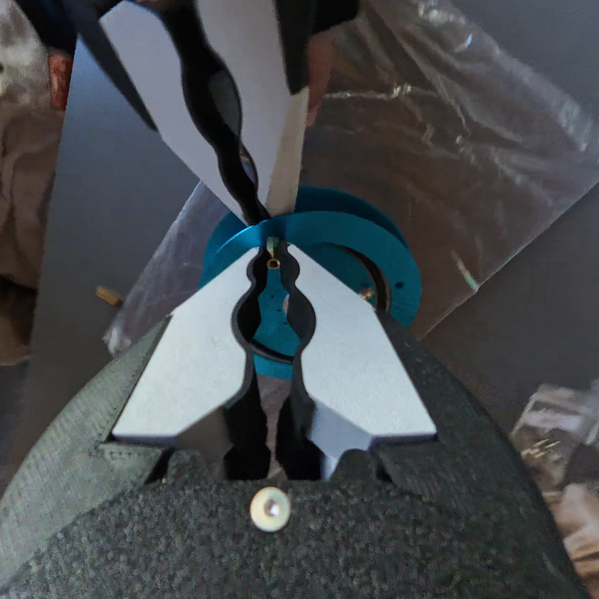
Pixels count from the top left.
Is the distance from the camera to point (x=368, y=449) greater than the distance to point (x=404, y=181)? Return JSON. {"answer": false}
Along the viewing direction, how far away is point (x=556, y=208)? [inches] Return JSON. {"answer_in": 7.5}
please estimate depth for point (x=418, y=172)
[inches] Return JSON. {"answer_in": 7.5}
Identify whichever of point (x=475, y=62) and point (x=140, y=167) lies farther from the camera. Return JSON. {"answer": "point (x=140, y=167)"}
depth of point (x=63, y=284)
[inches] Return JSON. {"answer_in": 9.2}
